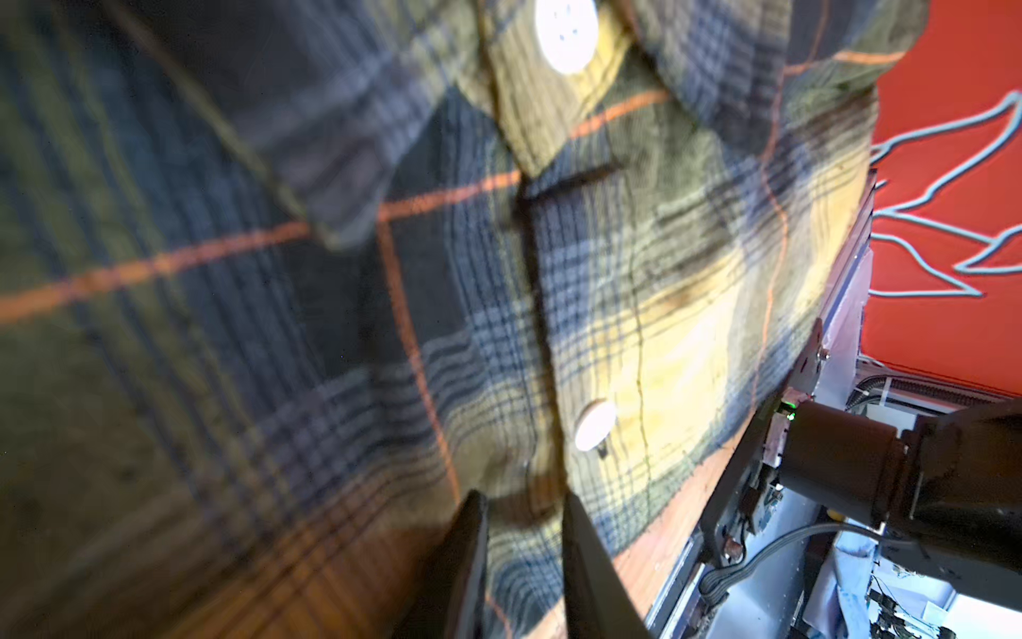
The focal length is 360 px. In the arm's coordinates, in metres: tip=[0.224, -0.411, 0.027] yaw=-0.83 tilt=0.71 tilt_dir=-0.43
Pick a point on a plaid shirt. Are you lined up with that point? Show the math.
Plaid shirt: pixel (356, 240)
Where the gripper would land, going straight down: (515, 513)
Offset right in the image ≈ -0.034 m
Offset up in the image ≈ 0.068 m
Image right, in the arm's axes = (cos(yaw), sin(yaw)) = (cos(-0.83), sin(-0.83)) = (0.675, -0.738)
Image up, in the arm's axes = (-sin(yaw), cos(yaw)) = (0.738, 0.675)
Move = offset right × image right + offset up × image up = -0.034 × (0.675, -0.738) + 0.068 × (0.738, 0.675) = (0.027, 0.071) m
Goal = tip + move = (0.224, -0.411) + (0.027, 0.071) = (0.251, -0.340) m
Distance to move = √(0.027² + 0.071²) = 0.076 m
Lined up (within 0.02 m)? 0.076 ≥ 0.02, so no
